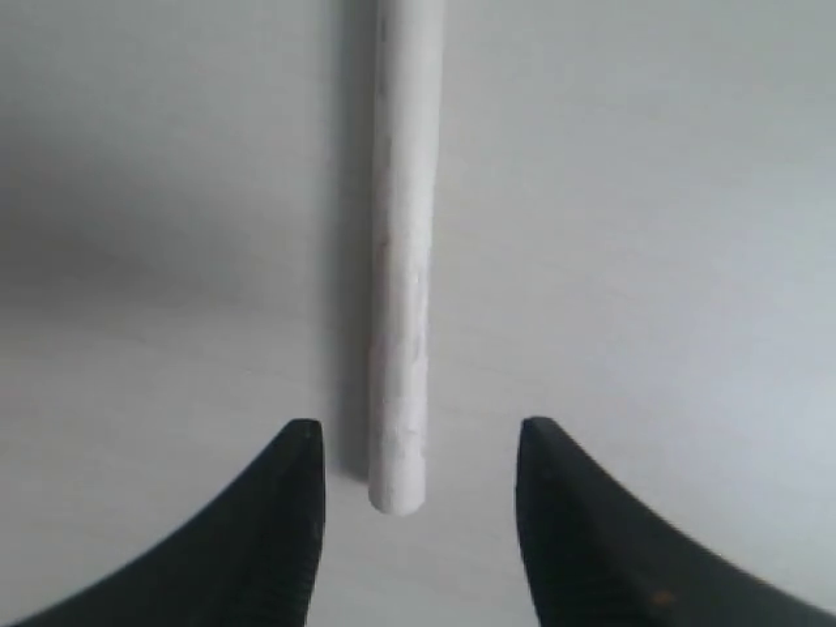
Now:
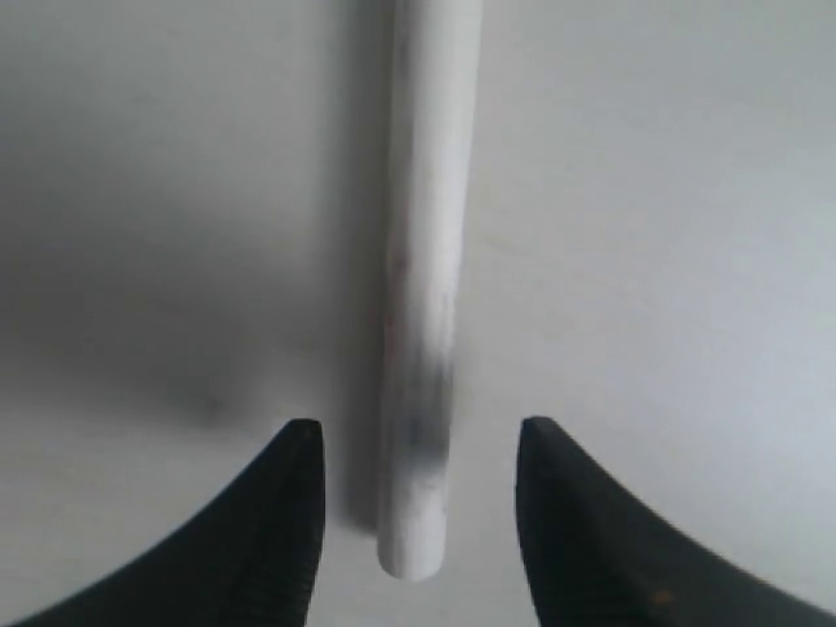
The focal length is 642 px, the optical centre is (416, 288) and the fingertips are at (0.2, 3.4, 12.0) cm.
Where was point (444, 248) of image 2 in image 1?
[417, 234]
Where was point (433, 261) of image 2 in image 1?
[408, 244]
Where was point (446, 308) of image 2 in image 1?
[423, 281]
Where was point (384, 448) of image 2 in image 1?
[372, 404]
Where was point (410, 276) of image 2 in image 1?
[390, 256]
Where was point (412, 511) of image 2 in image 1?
[396, 453]
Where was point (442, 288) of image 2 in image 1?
[416, 266]
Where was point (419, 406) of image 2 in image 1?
[402, 368]
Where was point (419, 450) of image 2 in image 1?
[402, 402]
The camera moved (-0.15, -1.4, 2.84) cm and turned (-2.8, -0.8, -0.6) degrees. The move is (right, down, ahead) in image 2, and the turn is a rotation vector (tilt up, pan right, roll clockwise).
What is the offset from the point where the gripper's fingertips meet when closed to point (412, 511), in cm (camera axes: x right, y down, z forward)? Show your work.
In image 1: (396, 453)
Lens distortion: small
Without the rotation = (396, 453) rotated by (2.8, 0.8, 0.6) degrees = (404, 420)
Parallax in y = 420 - 511 = -91 px
Pixels from centre = 420 - 288 = 132 px
Depth = (focal length * move down - pixels from centre * move ahead) / parallax = (642 * (-1.4) - 132 * 2.84) / (-91) = (-898.8 - 374.88) / (-91) = -1273.68 / (-91) = 14.0 cm
Right of the camera = (x - centre x) * depth / focal length = (412 - 416) * 14.0 / 642 = -0.1 cm
Down from the camera = (y - centre y) * depth / focal length = (511 - 288) * 14.0 / 642 = 4.9 cm
From the fingertips = (right, down, depth) - fingertips = (-0.1, 4.9, 14.0) - (0.2, 3.4, 12.0) = (-0.3, 1.5, 2.0) cm
Between the fingers? no
